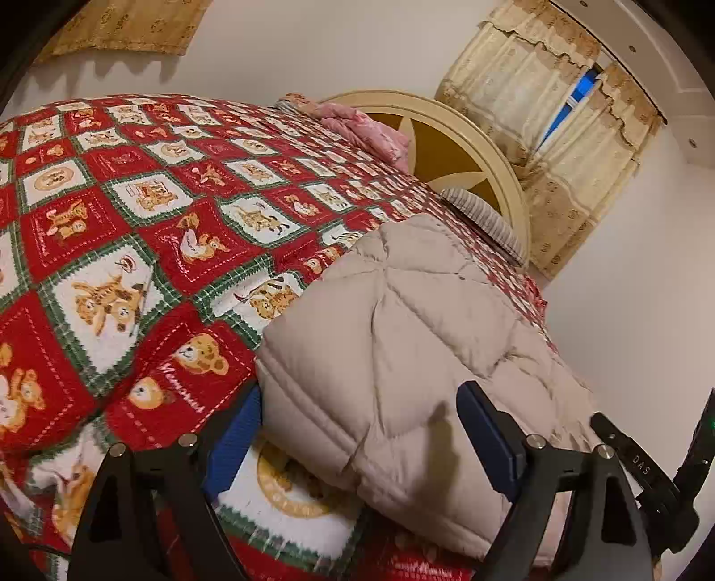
Prompt: Checking: how far is the surface at (149, 174) from my camera right now?
Response: 208 mm.

Prompt: Estimate the distance from the camera to the surface at (475, 130).
Response: 1358 mm.

Prompt: Can you see whether the surface at (469, 393) or the surface at (487, 119) is farther from the camera?
Response: The surface at (487, 119).

Prompt: Find the depth of the surface at (439, 414).
Response: 113 mm.

Prompt: Next, the distance between the surface at (475, 130) and the surface at (439, 414).
Response: 1834 mm.

Prompt: Let me know the depth of the surface at (353, 89).
Response: 1451 mm.

